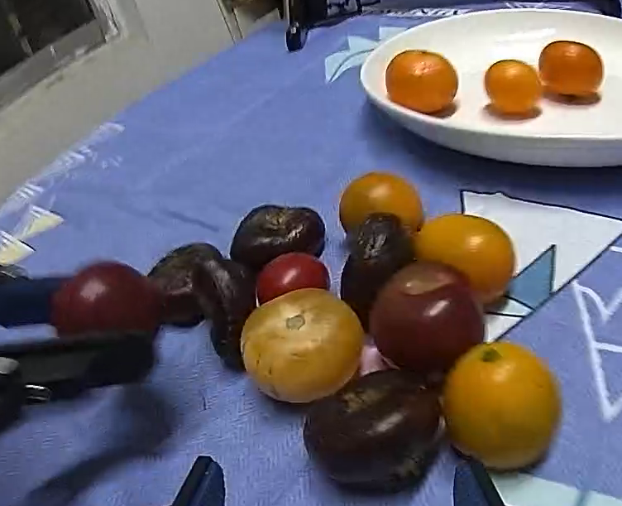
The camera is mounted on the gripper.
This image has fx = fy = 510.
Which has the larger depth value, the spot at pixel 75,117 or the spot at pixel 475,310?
the spot at pixel 75,117

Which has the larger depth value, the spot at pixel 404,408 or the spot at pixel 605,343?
the spot at pixel 605,343

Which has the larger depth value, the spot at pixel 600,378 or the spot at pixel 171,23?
the spot at pixel 171,23

